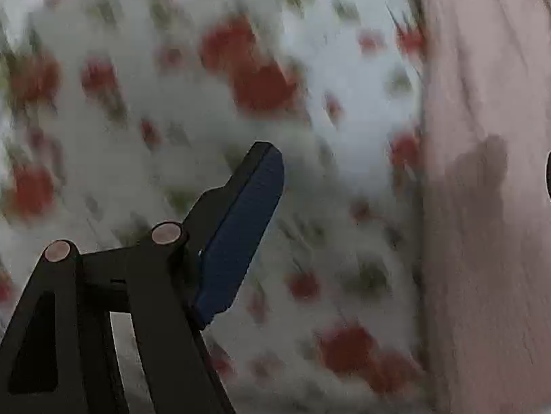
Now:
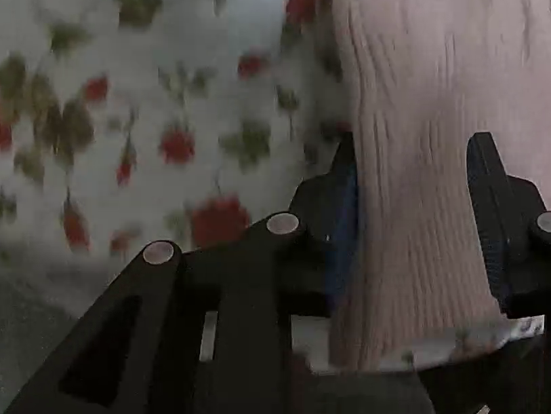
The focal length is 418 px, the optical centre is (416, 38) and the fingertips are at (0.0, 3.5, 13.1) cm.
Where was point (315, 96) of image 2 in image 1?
[419, 233]
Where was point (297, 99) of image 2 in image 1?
[405, 237]
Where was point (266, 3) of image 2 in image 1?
[369, 156]
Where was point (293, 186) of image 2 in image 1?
[409, 312]
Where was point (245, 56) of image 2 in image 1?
[355, 205]
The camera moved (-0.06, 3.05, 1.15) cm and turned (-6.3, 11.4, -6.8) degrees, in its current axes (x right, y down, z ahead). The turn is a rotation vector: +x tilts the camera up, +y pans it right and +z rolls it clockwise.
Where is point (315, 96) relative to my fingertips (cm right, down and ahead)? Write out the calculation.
In image 1: (419, 233)
Lens distortion: too large to triangulate
Depth ≈ 12.5 cm
Right of the camera = (x − centre x) × depth / focal length = (315 − 416) × 12.5 / 418 = -3.0 cm
Down from the camera = (y − centre y) × depth / focal length = (96 − 38) × 12.5 / 418 = 1.7 cm
Offset = (right, down, depth) − fingertips = (-3.0, 1.7, 12.5) − (0.0, 3.5, 13.1) = (-3.0, -1.8, -0.6) cm
Would the fingertips close on that exact spot? maybe
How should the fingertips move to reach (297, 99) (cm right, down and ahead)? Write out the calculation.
In image 1: (405, 237)
Lens distortion: too large to triangulate
Depth ≈ 12.1 cm
Right of the camera ≈ -3.6 cm
Down from the camera ≈ 1.8 cm
Offset = (right, down, depth) − fingertips = (-3.6, 1.8, 12.1) − (0.0, 3.5, 13.1) = (-3.6, -1.7, -1.0) cm
Would the fingertips close on that exact spot? no
